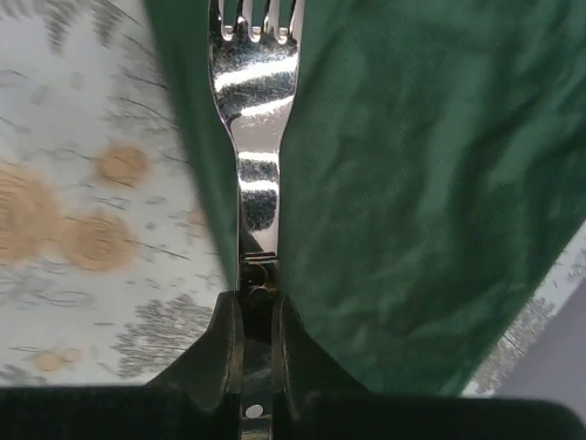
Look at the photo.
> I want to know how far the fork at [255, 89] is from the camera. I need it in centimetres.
11.8 centimetres or so.
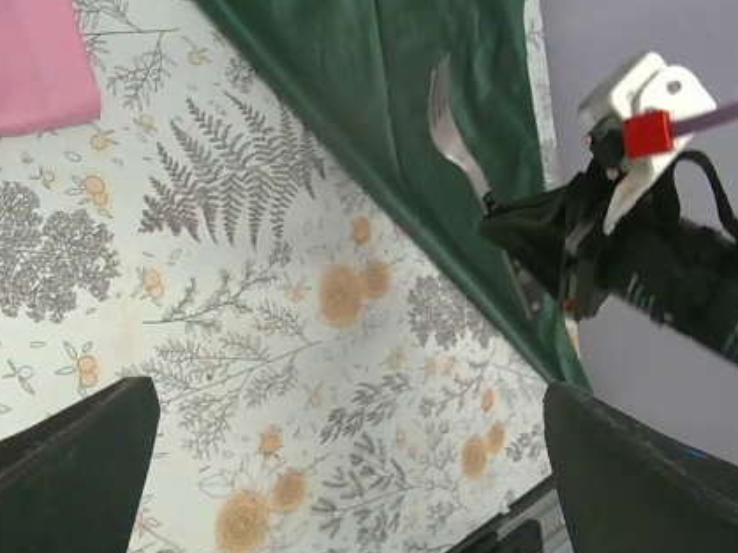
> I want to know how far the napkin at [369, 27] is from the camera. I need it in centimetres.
54.5 centimetres or so.
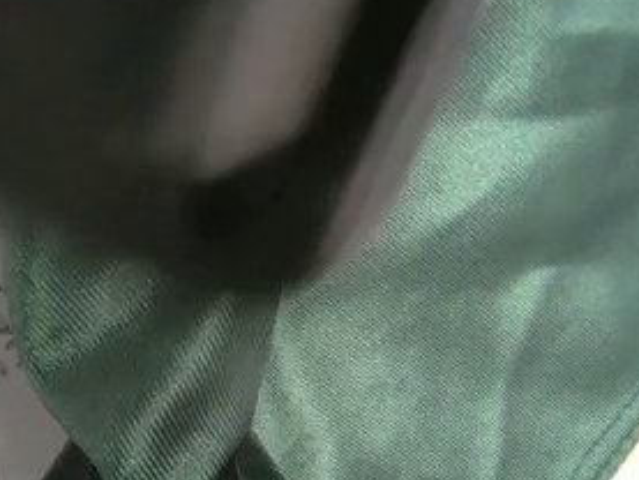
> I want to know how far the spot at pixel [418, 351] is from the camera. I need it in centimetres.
16.4 centimetres or so.
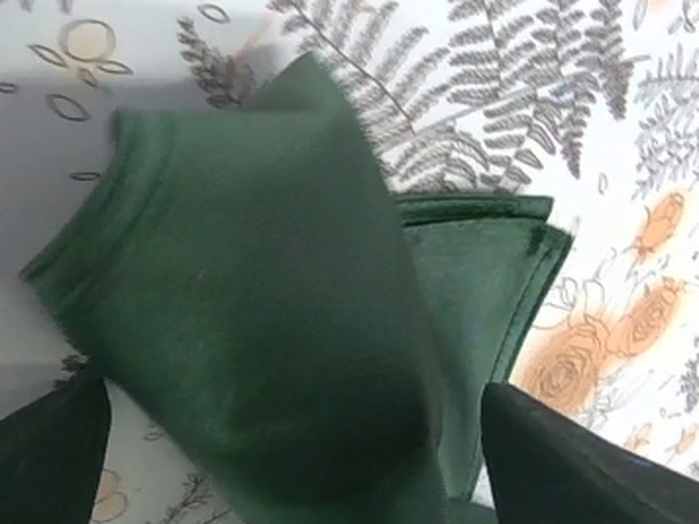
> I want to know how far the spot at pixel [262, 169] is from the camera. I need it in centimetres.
12.6 centimetres or so.
